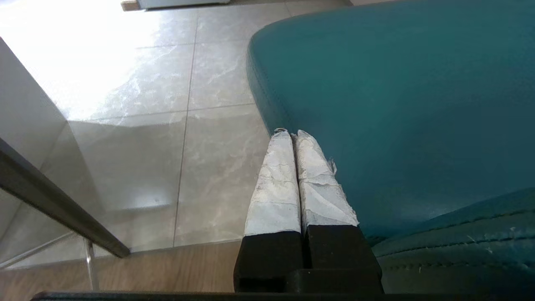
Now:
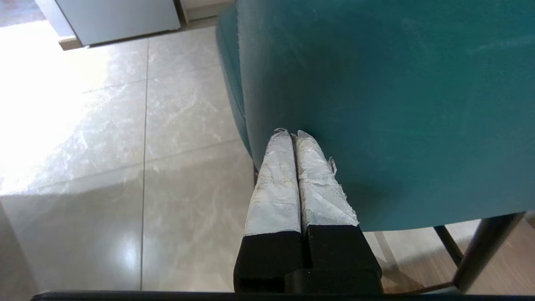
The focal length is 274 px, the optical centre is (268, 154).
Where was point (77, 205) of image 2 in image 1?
[129, 136]
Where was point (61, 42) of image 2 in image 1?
[122, 3]
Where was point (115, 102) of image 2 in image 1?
[165, 59]
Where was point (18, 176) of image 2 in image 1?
[83, 108]
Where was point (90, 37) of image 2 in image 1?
[148, 2]
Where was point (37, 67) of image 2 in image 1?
[101, 23]
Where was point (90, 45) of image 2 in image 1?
[147, 8]
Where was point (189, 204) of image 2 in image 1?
[223, 147]
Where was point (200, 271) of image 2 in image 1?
[227, 198]
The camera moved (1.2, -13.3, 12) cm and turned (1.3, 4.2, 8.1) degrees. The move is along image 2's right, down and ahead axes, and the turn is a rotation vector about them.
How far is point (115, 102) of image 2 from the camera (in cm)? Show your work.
Same point in image 1: (165, 59)
Lens distortion: small
With the camera's turn undone = (165, 59) rotated by (-1.3, -4.2, -8.1) degrees = (130, 80)
Disparity in y = 80 − 102 = -22 px
Pixels from centre = 80 − 154 = -74 px
Depth = (focal length × move down − pixels from centre × move ahead) ÷ disparity = (274 × (-13.3) − (-74) × 12) ÷ (-22) = (-3644.2 − (-888)) ÷ (-22) = -2756.2 ÷ (-22) = 125.3 cm
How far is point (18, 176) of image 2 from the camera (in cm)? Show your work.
Same point in image 1: (83, 108)
Lens distortion: small
With the camera's turn undone = (83, 108) rotated by (-1.3, -4.2, -8.1) degrees = (48, 141)
Disparity in y = 141 − 176 = -35 px
Pixels from centre = 141 − 154 = -13 px
Depth = (focal length × move down − pixels from centre × move ahead) ÷ disparity = (274 × (-13.3) − (-13) × 12) ÷ (-35) = (-3644.2 − (-156)) ÷ (-35) = -3488.2 ÷ (-35) = 99.7 cm
